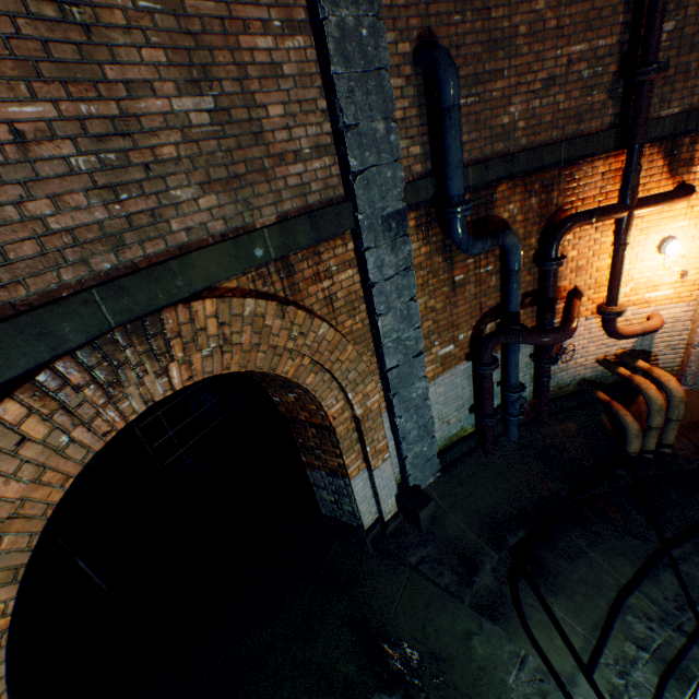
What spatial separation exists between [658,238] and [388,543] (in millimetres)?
6123

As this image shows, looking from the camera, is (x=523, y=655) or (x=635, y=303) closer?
(x=523, y=655)

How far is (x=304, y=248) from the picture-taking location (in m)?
3.46

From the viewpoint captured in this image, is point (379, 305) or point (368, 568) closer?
point (379, 305)

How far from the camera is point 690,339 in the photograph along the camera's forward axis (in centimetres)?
595

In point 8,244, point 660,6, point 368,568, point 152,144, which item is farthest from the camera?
point 368,568

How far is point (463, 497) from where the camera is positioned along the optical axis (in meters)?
5.62

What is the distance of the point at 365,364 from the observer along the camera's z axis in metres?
4.20

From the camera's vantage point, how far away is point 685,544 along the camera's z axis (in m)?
4.62

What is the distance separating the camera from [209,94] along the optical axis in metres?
2.60

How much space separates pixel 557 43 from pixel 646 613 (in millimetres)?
6740

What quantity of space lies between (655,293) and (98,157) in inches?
293

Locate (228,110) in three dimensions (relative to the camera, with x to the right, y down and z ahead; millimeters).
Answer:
(-940, -1859, 2723)

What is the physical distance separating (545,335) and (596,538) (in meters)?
3.01

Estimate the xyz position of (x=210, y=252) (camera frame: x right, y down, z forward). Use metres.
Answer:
(-1.08, -0.75, 2.70)

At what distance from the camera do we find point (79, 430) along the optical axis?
2.22m

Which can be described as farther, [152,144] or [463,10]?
[463,10]

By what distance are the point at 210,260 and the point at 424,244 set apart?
107 inches

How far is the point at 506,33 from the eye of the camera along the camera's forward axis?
3879 millimetres

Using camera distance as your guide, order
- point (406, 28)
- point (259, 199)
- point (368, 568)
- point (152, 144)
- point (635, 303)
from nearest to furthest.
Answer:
point (152, 144), point (259, 199), point (406, 28), point (368, 568), point (635, 303)

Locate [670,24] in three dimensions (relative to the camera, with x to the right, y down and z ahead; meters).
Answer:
(3.79, -3.85, 4.14)

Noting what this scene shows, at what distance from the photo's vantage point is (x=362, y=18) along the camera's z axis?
9.93 ft

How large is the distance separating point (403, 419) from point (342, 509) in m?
1.79
